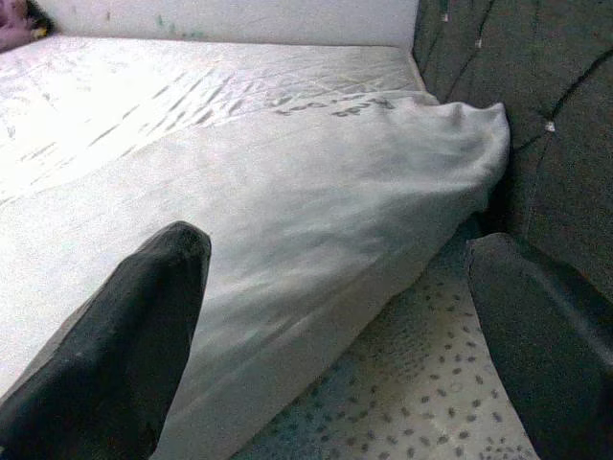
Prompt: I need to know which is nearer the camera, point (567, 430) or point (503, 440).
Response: Point (567, 430)

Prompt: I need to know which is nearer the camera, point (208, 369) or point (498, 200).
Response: Point (208, 369)

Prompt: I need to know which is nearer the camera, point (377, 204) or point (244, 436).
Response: Point (244, 436)

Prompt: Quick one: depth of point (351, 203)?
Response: 31.4 cm

